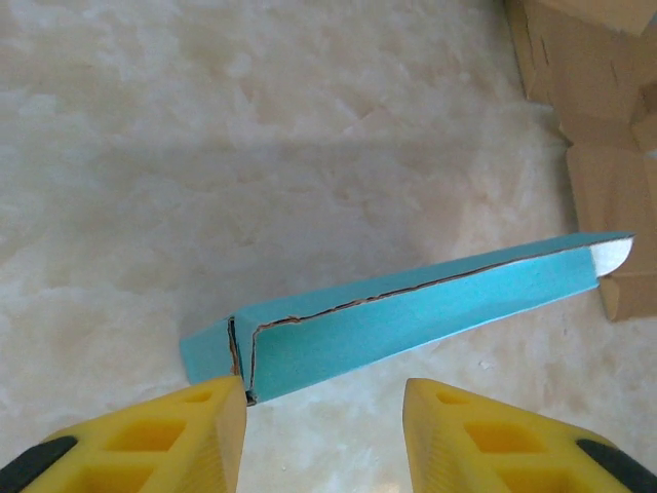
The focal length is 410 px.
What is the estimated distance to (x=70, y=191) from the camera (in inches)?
9.17

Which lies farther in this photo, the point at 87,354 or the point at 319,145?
the point at 319,145

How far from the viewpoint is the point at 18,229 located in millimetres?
218

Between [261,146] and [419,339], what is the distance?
0.195 m

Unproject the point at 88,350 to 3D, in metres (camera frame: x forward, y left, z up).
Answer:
(0.220, 0.128, -0.055)

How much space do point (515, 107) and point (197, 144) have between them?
34.8 centimetres

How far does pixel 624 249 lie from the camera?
0.662ft

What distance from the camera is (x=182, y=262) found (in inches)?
9.90

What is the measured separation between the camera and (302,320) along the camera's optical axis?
12.3cm

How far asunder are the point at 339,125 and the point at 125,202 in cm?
17.3

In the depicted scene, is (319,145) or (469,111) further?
(469,111)

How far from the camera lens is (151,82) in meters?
0.268

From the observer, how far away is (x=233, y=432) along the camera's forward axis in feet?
0.272

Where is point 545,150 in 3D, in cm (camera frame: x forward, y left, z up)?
(44.2, -24.7, 11.0)

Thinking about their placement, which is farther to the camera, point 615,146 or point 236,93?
point 615,146

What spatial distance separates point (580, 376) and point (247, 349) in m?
0.388

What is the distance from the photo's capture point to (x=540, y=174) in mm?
430

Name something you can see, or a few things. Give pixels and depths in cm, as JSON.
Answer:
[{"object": "box", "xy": [411, 313], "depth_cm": 14.9}]
